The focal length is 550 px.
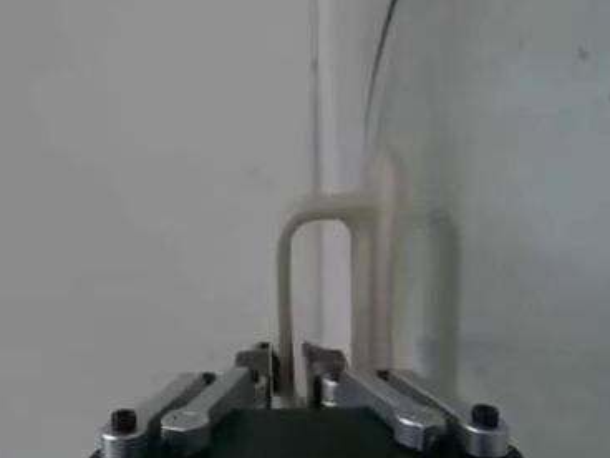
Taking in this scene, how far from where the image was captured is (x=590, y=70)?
0.432 ft

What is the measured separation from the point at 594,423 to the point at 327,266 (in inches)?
16.74

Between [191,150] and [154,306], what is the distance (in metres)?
0.174

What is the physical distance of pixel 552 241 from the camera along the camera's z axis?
0.497 feet

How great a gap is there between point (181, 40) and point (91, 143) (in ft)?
0.459

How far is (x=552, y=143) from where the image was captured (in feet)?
0.486

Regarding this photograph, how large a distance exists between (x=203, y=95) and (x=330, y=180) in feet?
0.538

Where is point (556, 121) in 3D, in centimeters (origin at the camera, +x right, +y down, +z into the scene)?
(6.4, -2.8, 14.6)

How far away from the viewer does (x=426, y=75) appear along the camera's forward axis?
0.744ft

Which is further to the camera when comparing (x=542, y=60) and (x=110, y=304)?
(x=110, y=304)

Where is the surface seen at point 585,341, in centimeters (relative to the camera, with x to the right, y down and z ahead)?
(6.9, 2.8, 14.0)

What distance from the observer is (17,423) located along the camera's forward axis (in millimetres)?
595

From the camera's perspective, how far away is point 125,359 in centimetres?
59.3

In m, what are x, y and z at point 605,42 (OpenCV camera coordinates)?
(0.066, -0.041, 0.126)

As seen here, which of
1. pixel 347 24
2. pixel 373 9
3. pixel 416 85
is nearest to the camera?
pixel 416 85

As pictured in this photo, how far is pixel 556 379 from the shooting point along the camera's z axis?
154mm

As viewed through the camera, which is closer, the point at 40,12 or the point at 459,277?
the point at 459,277

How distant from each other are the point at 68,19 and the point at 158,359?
14.52 inches

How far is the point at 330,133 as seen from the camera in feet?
1.629

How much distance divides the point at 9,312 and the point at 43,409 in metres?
0.119

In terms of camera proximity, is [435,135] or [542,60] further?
[435,135]

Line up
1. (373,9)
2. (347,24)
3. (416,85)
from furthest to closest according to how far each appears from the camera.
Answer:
(347,24) → (373,9) → (416,85)

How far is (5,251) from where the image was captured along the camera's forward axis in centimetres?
55.9
